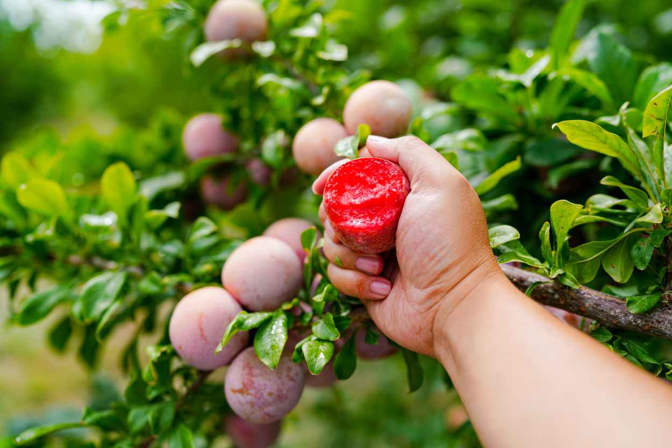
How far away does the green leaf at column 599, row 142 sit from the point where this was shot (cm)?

37.3 cm.

